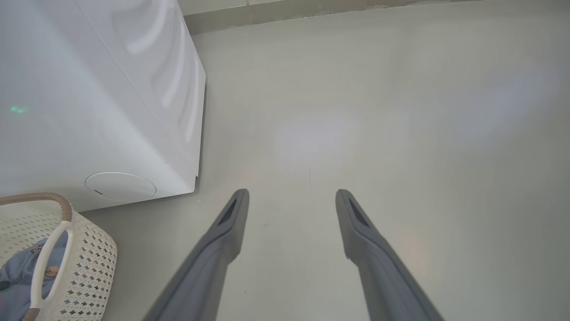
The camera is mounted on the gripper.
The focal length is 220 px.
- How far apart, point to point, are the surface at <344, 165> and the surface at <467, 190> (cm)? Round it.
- Around 23 cm.
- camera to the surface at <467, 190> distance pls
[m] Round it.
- Maybe 0.40 m.
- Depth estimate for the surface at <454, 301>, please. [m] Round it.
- The depth is 0.30 m.
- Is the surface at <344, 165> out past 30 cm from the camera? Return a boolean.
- true
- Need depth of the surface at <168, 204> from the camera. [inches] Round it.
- It's roughly 17 in from the lens.
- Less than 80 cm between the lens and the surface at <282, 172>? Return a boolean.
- true
